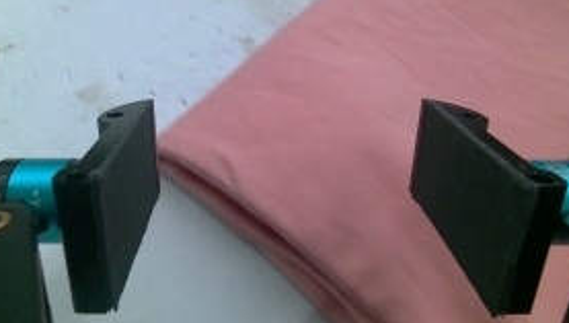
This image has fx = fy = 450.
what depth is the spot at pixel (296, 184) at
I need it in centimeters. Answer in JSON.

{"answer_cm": 16.0}

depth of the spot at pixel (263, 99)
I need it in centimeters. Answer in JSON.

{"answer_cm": 18.1}

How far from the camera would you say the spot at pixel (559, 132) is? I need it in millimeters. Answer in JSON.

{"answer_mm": 200}

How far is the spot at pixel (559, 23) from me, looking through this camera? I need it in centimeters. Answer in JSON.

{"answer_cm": 24.9}

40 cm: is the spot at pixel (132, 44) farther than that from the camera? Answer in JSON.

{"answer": false}

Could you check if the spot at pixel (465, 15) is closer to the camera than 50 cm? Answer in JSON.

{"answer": true}

